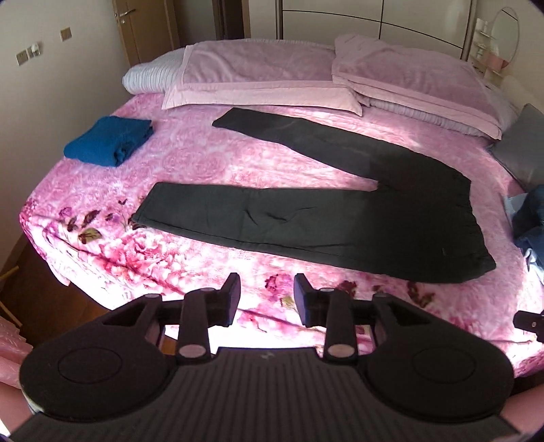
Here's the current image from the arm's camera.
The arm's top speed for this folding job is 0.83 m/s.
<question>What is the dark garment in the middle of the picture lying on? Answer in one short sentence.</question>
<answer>The dark garment is lying on the pink floral sheet.</answer>
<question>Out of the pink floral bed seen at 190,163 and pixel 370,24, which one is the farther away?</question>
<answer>Pixel 370,24</answer>
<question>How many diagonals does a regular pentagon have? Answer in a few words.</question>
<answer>Five diagonals</answer>
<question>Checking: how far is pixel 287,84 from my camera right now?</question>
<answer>30.8 in</answer>
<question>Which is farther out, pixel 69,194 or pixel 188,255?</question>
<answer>Pixel 69,194</answer>
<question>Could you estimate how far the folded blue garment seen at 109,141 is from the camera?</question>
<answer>25.4 in</answer>
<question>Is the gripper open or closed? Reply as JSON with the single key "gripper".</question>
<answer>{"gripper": "open"}</answer>
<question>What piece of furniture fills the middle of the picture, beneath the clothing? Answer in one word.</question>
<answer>Bed</answer>
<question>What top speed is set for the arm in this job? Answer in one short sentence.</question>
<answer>The arm's top speed is set to 0.83 m/s.</answer>
